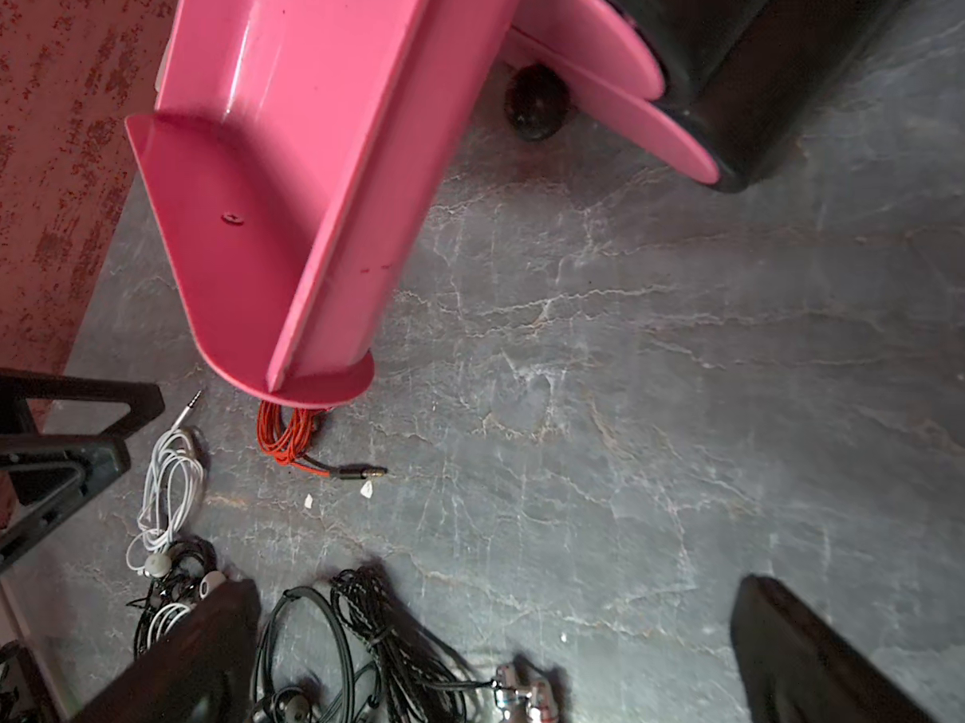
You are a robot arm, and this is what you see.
Euclidean distance to the red coil at (291, 438) from fingertips:
23.7cm
